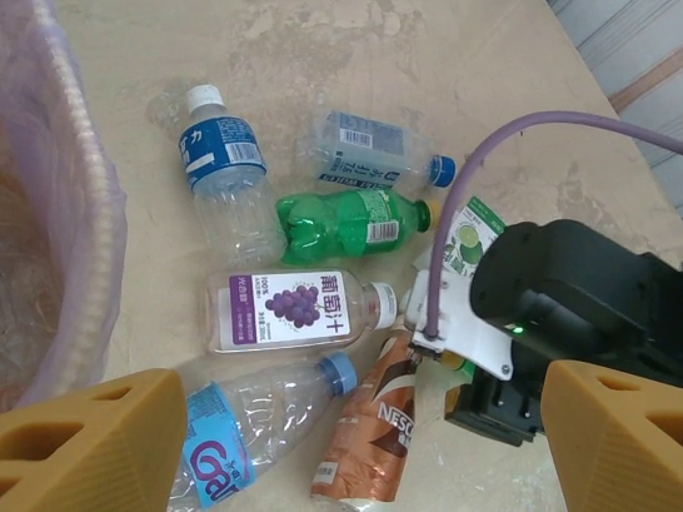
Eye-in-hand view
(1) If the grape-label bottle at 278,308 is tapped gently on its right side as the camera sees it, so it shifts a bit, are the white cap at 383,289 and the grape-label bottle at 278,308 closer together or further apart afterwards?
Solution: further apart
(2) With left and right reversed by mistake, which of the grape-label bottle at 278,308 or the white cap at 383,289 would be picked as 'the one on the right'?
Solution: the grape-label bottle
(3) With y pointing up, when moving the mouse from the grape-label bottle at 278,308 to the green bottle at 348,223, is the vertical offset positive or negative?
Solution: positive
